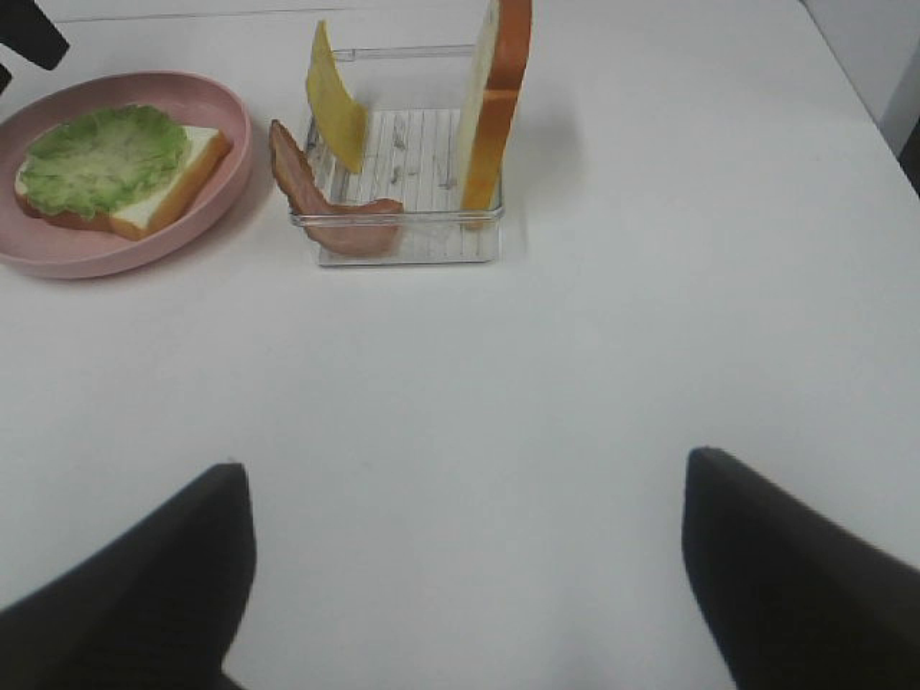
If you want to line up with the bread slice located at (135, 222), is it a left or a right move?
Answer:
left
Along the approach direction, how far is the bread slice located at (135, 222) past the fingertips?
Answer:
about 37.4 centimetres
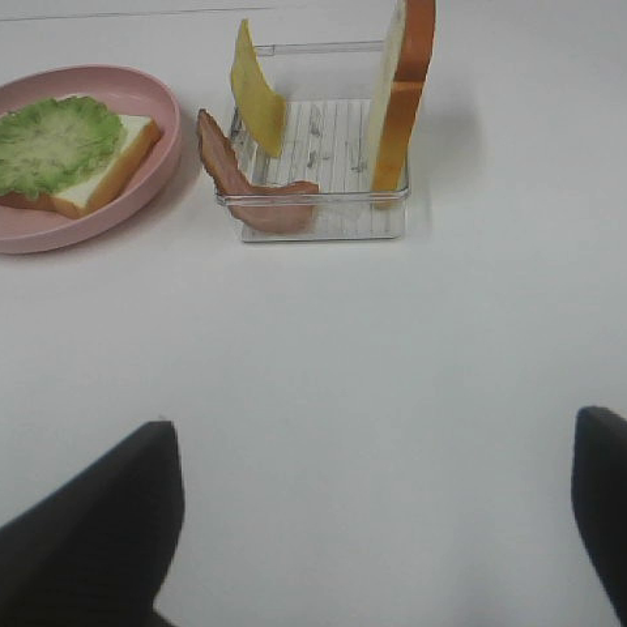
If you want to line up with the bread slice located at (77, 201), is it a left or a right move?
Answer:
left
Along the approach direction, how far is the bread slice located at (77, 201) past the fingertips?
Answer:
about 37.4 centimetres
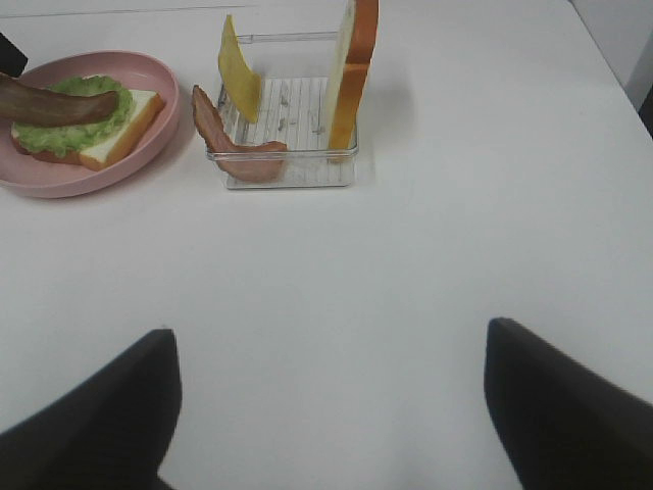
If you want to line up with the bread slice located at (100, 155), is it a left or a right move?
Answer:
left
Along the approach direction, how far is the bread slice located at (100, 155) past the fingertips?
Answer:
about 37.6 centimetres
